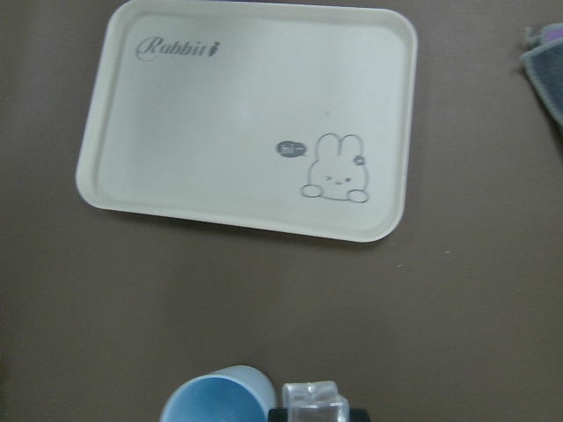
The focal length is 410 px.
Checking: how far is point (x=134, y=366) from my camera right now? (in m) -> Close to 0.365 meters.
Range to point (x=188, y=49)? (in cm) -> Roughly 41.1 centimeters from the viewpoint.
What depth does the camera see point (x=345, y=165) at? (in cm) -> Point (x=345, y=165) sits about 37.1 centimeters away.
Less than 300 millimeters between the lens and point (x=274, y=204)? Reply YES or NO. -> NO
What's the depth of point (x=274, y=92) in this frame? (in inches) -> It's 15.4 inches away.
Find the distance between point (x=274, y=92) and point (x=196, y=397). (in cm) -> That's roughly 27.5 centimeters.
